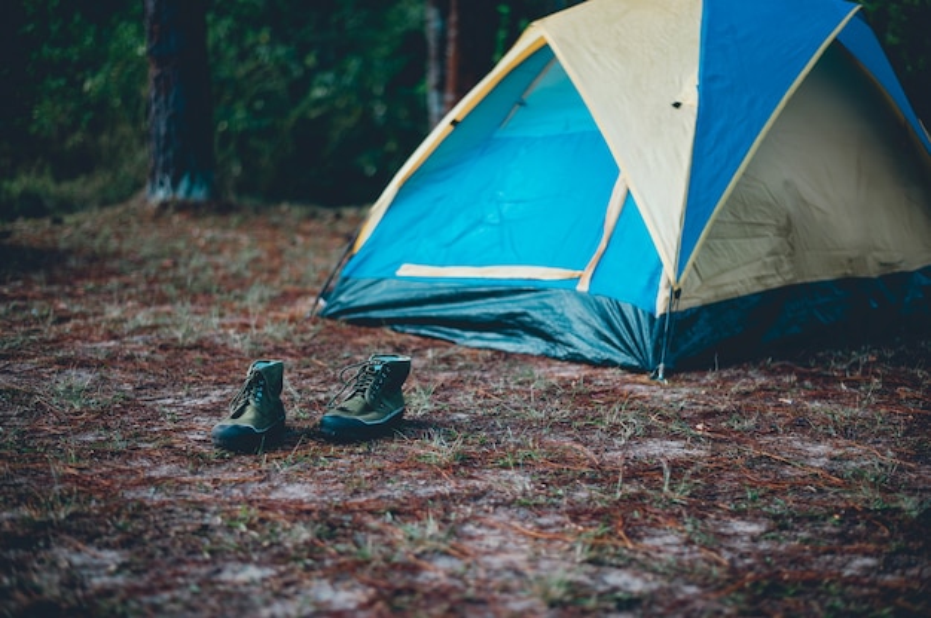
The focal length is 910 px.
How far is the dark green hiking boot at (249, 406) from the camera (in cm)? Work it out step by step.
Edges: (281, 361), (228, 450)
Real span ~ 31.8 cm
Span in pixels = sqrt((281 - 228)**2 + (450 - 361)**2) = 104 px
Distance = focal length * real span / span in pixels = 910 * 31.8 / 104 = 278.2 cm
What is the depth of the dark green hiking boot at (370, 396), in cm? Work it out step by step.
Edges: (402, 355), (344, 439)
Real span ~ 32.7 cm
Span in pixels = sqrt((402 - 344)**2 + (439 - 355)**2) = 102 px
Distance = focal length * real span / span in pixels = 910 * 32.7 / 102 = 291.7 cm
